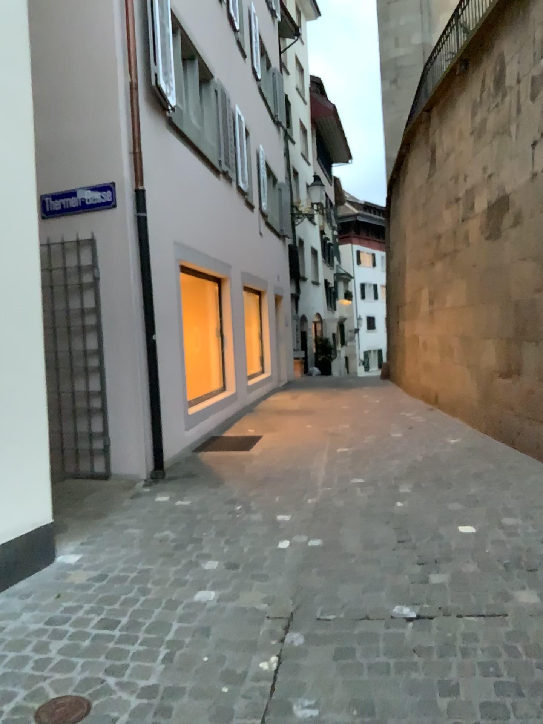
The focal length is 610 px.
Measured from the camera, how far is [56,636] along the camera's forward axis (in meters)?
2.56

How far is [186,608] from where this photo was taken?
9.24ft

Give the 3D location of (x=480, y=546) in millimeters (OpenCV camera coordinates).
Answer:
(1153, 1051, 3322)

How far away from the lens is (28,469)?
10.5ft

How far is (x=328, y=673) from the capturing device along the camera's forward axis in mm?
2273

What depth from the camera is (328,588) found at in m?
2.97

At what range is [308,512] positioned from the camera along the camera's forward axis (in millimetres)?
4156

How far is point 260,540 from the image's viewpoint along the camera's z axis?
3.66 meters

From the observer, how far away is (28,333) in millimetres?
3203

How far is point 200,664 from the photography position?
2373 millimetres

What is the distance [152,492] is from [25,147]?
270 centimetres

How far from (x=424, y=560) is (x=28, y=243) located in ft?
8.79

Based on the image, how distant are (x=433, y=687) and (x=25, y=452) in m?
2.24

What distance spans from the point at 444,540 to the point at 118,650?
74.4 inches

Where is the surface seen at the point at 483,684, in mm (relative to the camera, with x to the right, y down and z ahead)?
(753, 1165, 2139)

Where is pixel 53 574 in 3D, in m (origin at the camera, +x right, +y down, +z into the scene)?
(-1.13, 1.15, 3.16)

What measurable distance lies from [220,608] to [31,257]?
202 cm
